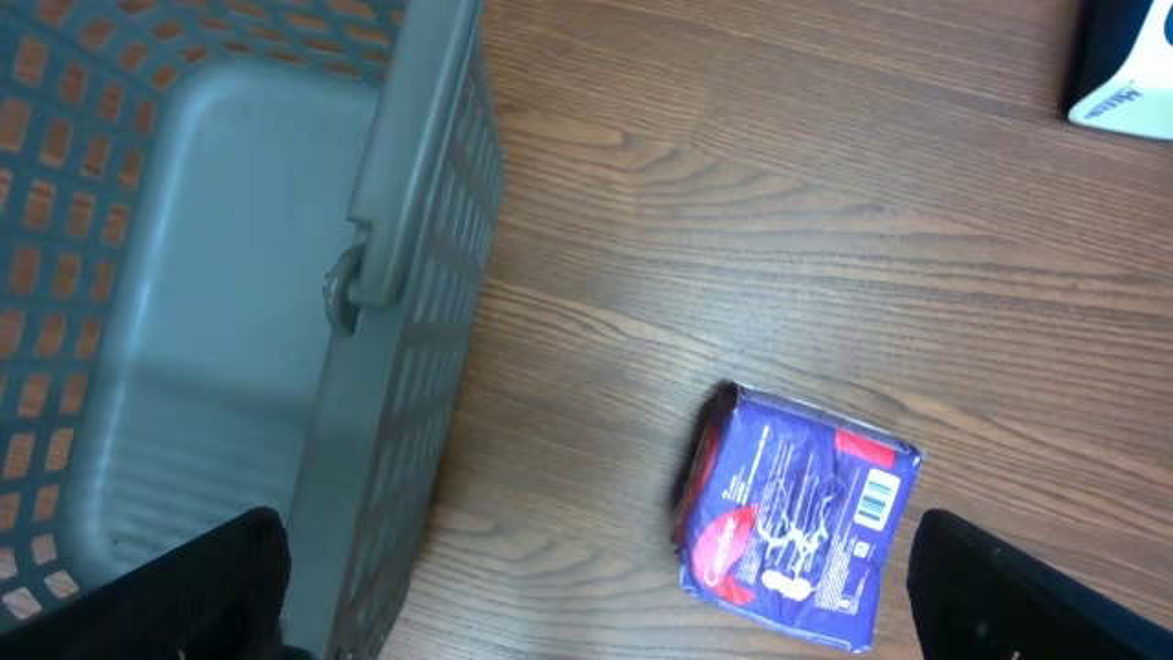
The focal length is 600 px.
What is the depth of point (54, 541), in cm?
38.7
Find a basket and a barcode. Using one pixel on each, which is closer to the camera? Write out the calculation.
Basket: pixel (226, 125), depth ≈ 41.7 cm
Barcode: pixel (882, 486), depth ≈ 34.7 cm
Depths: 34.7 < 41.7
Answer: barcode
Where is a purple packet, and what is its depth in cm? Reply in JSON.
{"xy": [800, 479], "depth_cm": 34.7}
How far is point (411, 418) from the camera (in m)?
0.268
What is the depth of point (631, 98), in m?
0.418
